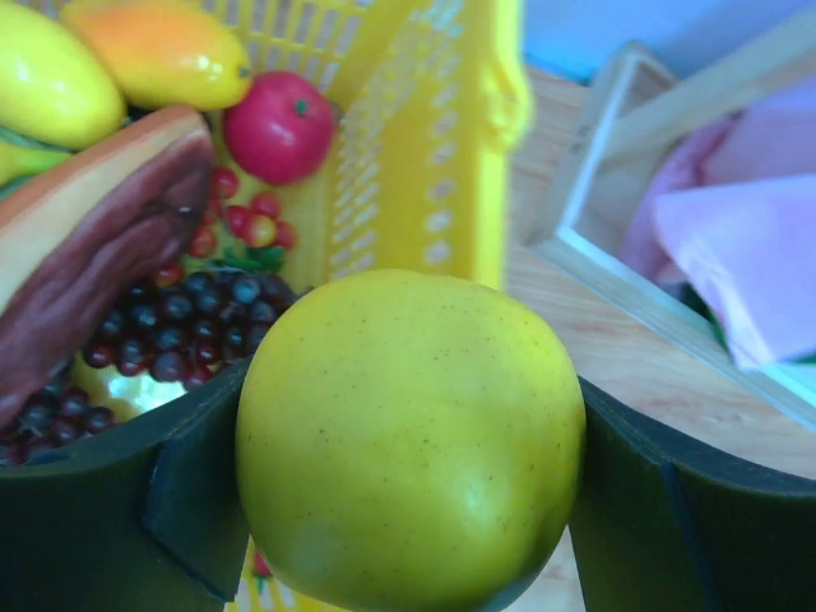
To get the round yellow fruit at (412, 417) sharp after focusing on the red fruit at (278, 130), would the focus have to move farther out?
no
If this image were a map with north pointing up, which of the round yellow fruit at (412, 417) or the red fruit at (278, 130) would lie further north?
the red fruit
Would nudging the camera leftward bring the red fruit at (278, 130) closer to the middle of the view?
yes
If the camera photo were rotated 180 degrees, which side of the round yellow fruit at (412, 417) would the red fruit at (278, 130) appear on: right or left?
right
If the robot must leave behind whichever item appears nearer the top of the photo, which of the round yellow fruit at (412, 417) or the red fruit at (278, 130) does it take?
the round yellow fruit
